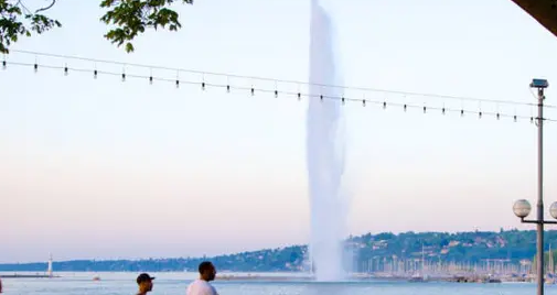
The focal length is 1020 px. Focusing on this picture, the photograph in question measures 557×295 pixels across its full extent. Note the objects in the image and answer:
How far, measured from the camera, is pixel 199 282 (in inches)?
554

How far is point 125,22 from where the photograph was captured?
13.4 metres

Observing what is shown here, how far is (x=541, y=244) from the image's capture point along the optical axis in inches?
946

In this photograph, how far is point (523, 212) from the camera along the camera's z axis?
79.9 feet

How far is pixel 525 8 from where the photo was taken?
8727 millimetres
